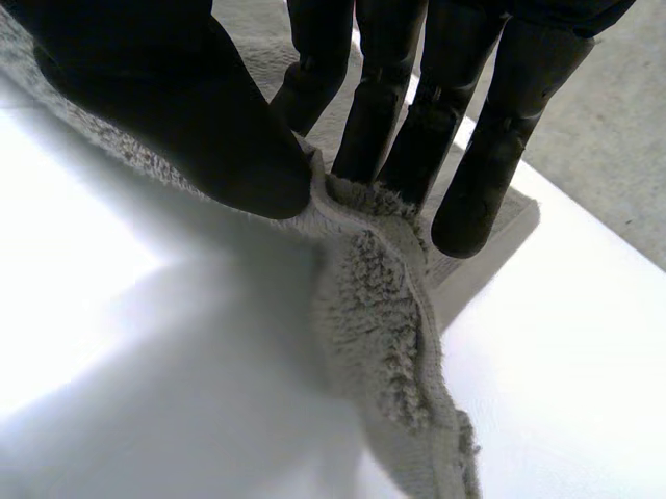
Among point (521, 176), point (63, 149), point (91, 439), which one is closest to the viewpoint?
point (91, 439)

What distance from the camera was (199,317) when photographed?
11.06 inches

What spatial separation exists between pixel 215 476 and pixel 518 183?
0.425 meters

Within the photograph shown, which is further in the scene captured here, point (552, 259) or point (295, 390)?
point (552, 259)

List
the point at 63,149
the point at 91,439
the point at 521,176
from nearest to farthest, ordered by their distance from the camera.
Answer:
1. the point at 91,439
2. the point at 63,149
3. the point at 521,176

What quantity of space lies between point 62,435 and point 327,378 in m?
0.159

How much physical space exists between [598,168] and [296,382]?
1.393 ft

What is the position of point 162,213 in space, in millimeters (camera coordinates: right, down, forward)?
(-127, -25, 311)

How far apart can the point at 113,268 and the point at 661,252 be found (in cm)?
55.5

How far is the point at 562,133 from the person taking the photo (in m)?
0.478

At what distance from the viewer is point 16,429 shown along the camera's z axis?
0.711ft

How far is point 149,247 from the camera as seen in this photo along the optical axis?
294 millimetres

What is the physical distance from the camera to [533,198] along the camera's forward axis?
1.524 feet

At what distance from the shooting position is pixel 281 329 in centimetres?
29.6

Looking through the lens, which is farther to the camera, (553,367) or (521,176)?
(521,176)

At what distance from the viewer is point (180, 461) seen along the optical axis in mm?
235

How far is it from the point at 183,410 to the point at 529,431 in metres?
0.248

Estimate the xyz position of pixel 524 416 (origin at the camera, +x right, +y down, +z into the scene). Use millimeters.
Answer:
(149, 130, 310)

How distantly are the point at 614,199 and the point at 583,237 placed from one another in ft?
0.222

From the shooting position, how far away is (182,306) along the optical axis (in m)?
0.281

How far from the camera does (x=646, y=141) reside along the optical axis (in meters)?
0.436

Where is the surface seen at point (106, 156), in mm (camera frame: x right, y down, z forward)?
(-175, -70, 320)
